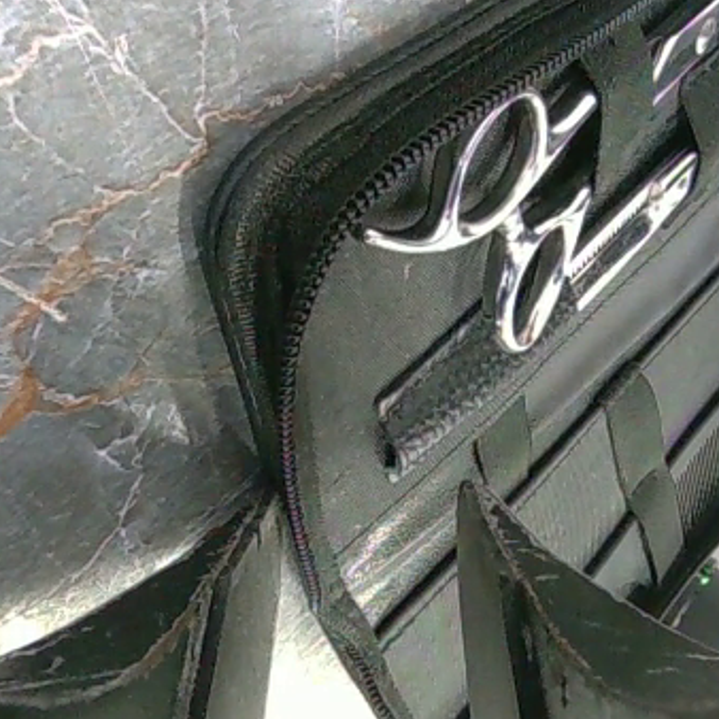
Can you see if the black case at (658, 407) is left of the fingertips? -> No
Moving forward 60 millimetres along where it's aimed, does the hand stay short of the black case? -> Yes
